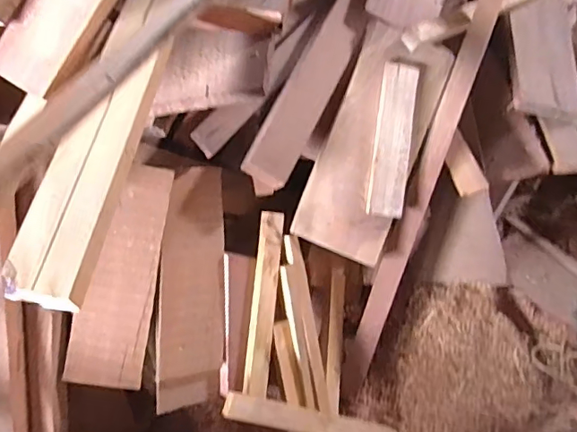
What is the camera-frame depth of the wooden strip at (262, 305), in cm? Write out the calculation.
Edge pixels: (273, 213), (254, 396)
True span across the line of sight ~ 40.9 cm
Span in pixels = sqrt((273 - 254)**2 + (396 - 213)**2) = 184 px
Focal length ~ 500 px
Distance = focal length * true span / span in pixels = 500 * 40.9 / 184 = 111.1 cm
